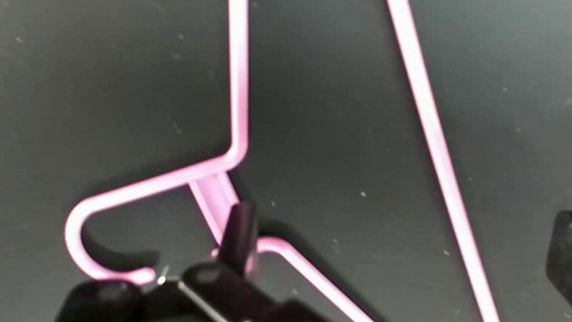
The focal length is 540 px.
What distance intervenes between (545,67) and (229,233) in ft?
0.543

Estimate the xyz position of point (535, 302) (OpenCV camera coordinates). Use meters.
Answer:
(0.128, 0.072, 0.275)

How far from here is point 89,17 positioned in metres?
0.241

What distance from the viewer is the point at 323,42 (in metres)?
0.237

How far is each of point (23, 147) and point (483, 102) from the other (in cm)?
21.6

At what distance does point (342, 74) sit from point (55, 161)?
5.70 inches

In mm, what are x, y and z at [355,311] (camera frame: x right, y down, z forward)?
(36, 79, 283)

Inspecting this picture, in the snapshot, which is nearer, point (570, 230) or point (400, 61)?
point (570, 230)

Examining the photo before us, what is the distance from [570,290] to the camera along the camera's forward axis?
146 mm

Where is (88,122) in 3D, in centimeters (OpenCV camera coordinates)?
(-9.2, -1.8, 25.9)

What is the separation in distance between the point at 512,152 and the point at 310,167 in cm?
9.2

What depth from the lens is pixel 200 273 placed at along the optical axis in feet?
0.378

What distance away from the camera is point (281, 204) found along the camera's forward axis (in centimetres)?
26.6

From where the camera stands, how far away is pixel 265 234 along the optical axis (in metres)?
0.271

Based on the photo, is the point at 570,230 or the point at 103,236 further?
the point at 103,236

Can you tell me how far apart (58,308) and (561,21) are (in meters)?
0.285

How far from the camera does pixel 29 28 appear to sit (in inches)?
9.64

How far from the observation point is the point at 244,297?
108 millimetres

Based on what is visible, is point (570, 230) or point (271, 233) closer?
point (570, 230)

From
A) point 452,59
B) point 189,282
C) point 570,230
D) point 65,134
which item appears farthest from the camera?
point 65,134

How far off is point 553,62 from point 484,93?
0.099ft

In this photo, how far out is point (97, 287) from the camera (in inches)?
4.23

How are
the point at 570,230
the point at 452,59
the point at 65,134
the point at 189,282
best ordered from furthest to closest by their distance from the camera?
the point at 65,134
the point at 452,59
the point at 570,230
the point at 189,282
